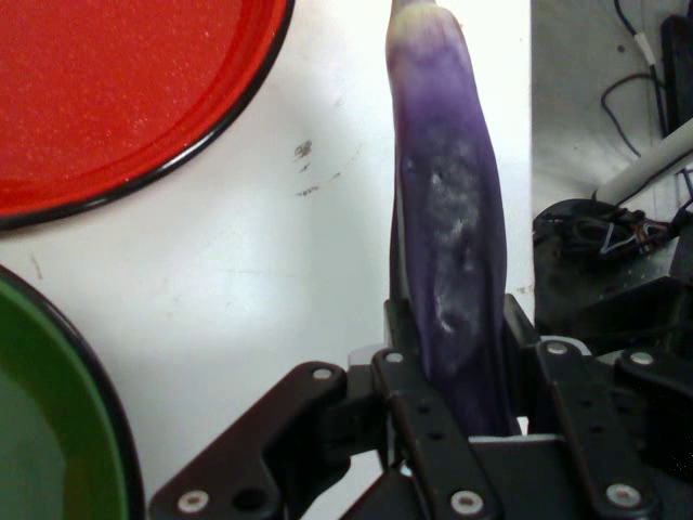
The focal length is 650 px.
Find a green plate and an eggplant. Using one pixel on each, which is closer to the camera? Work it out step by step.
Green plate: pixel (43, 412), depth: about 23.2 cm
Eggplant: pixel (446, 239), depth: about 16.6 cm
Comparison: 16.6 < 23.2
Closer to the camera: eggplant
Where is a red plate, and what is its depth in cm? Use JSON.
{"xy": [109, 98], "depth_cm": 27.1}
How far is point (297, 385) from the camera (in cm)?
14.1
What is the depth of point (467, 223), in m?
0.167
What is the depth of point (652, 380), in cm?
14.1
